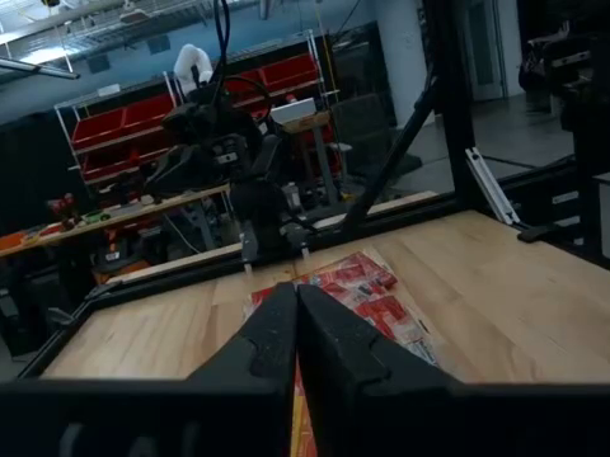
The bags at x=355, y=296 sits 0.40 m from the gripper's fingertips.
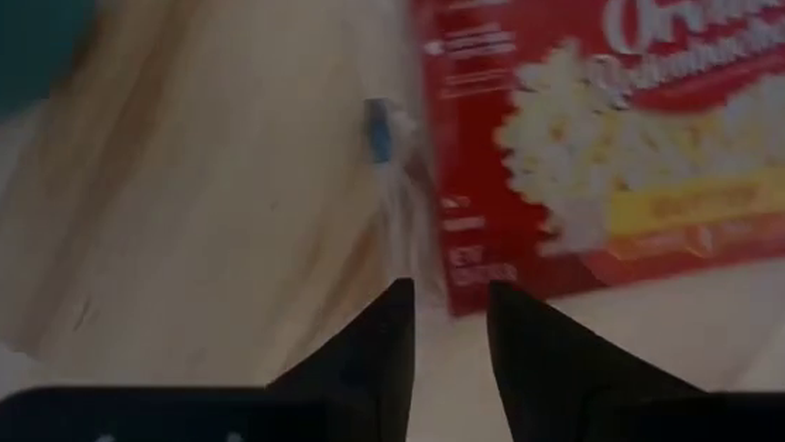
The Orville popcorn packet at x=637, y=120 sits 0.07 m from the gripper's fingertips.
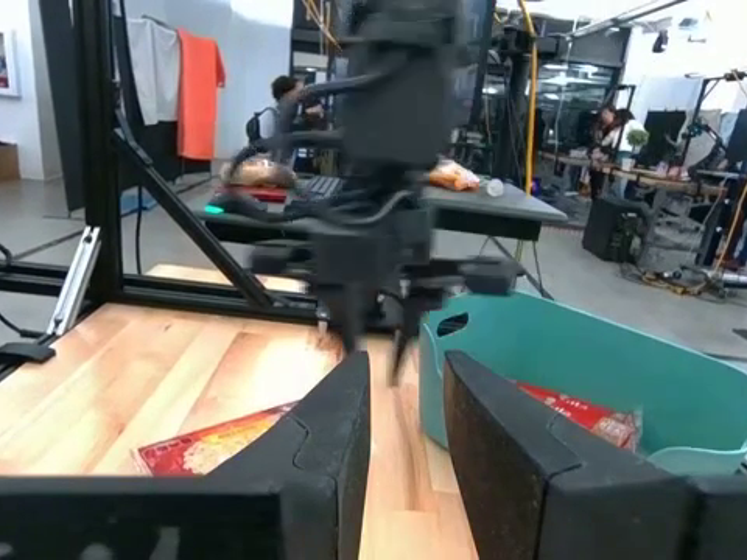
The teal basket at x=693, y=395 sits 0.44 m from the gripper's fingertips.
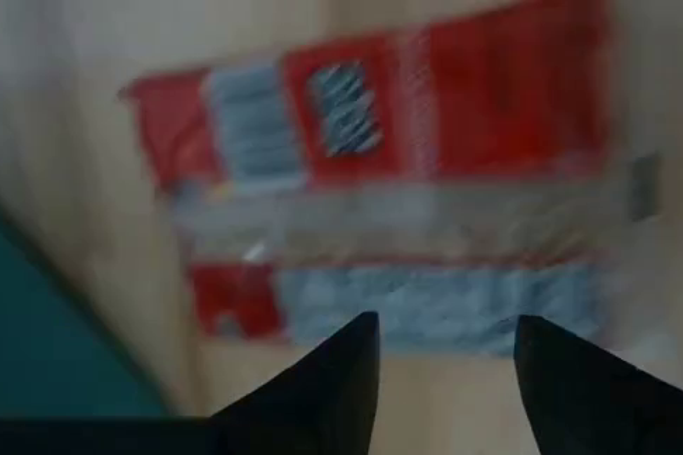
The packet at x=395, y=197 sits 0.05 m from the gripper's fingertips.
